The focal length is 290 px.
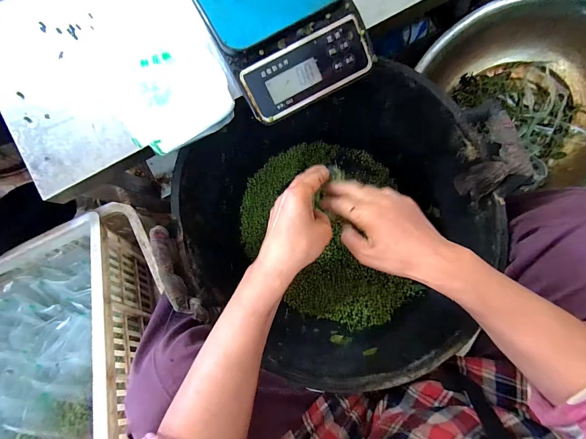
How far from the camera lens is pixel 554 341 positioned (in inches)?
9.53

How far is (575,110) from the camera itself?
0.513 m

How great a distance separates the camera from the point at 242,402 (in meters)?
0.261

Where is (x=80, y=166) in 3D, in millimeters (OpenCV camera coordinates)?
(-249, -62, 342)

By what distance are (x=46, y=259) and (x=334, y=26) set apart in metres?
0.590

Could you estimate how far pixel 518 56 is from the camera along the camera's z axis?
1.750ft

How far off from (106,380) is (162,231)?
194mm

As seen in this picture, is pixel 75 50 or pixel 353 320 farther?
pixel 353 320

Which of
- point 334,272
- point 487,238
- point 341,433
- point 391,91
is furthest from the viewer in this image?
point 334,272

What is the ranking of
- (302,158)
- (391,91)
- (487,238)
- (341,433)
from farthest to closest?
(302,158), (391,91), (487,238), (341,433)

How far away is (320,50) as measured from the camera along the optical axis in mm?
320

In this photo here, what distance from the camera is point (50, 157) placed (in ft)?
1.126

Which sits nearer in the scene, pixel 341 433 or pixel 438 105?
pixel 341 433

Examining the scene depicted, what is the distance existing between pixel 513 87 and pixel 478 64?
7.6cm

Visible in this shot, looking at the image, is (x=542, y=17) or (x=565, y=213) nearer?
(x=565, y=213)

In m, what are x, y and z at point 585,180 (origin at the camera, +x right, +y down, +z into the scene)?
(0.468, -0.063, 0.467)

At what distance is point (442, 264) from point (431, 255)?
1.2 centimetres

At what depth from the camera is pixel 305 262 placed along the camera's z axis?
282 millimetres

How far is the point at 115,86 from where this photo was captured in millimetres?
341

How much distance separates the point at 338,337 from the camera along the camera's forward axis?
19.23 inches

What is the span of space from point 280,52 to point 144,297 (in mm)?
475

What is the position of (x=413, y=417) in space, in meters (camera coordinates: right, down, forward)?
(0.144, 0.237, 0.350)

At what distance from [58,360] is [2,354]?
0.098 meters
